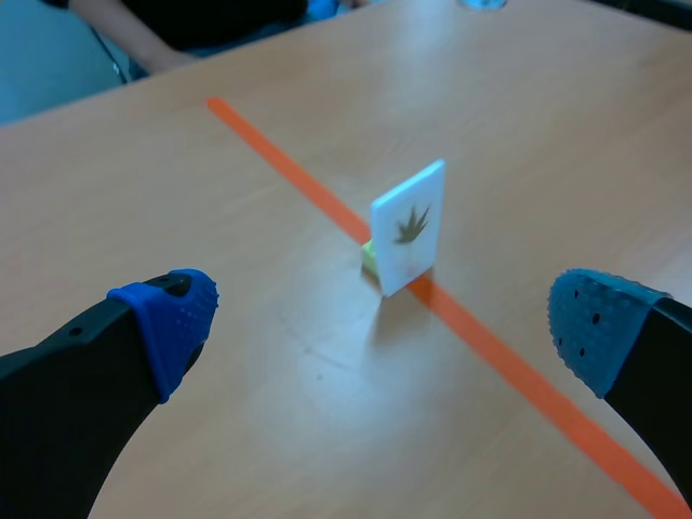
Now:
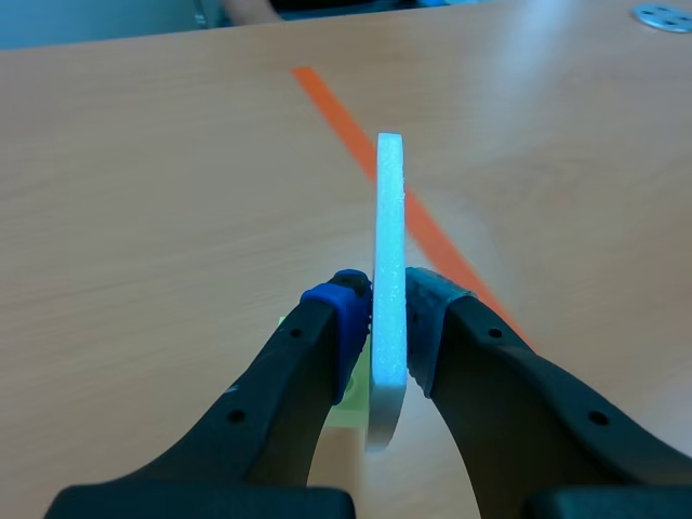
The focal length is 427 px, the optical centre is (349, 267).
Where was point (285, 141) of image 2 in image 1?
[211, 155]
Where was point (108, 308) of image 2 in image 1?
[122, 282]
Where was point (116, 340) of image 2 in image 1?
hidden
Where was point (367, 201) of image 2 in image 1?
[274, 182]
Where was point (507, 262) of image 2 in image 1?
[371, 199]
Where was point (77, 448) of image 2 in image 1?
hidden
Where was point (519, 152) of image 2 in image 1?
[376, 127]
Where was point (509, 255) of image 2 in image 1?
[372, 195]
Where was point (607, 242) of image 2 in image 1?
hidden
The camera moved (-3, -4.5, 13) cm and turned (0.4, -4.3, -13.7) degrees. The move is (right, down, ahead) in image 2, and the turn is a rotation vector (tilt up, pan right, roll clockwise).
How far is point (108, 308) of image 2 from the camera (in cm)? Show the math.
Match in image 1: (122, 282)
Lens distortion: small
Corrected for the turn = (122, 282) rotated by (-0.4, 4.3, 13.7) degrees = (164, 236)
Parallax in y = 236 - 308 = -72 px
Pixels from centre = 236 - 267 = -31 px
Depth = (focal length * move down - pixels from centre * move ahead) / parallax = (427 * (-4.5) - (-31) * 13) / (-72) = (-1921.5 - (-403)) / (-72) = -1518.5 / (-72) = 21.1 cm
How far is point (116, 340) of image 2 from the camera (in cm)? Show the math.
Match in image 1: hidden, so can't triangulate
Depth by eye ~ 19.3 cm
